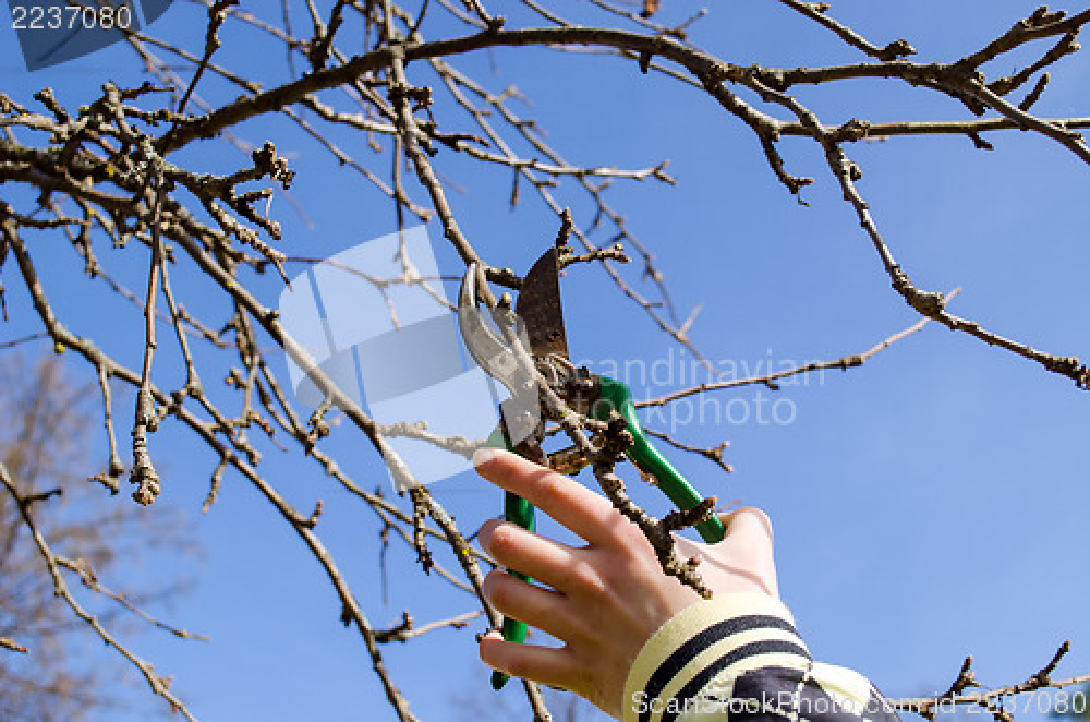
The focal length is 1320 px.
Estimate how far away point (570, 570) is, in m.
0.59
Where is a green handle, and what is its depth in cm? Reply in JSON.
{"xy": [526, 522], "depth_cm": 64.1}
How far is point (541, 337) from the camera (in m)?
0.65
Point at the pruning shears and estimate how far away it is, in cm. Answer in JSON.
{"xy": [563, 378], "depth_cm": 64.1}
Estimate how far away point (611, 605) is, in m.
0.59
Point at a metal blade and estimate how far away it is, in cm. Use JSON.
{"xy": [543, 308], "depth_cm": 64.6}
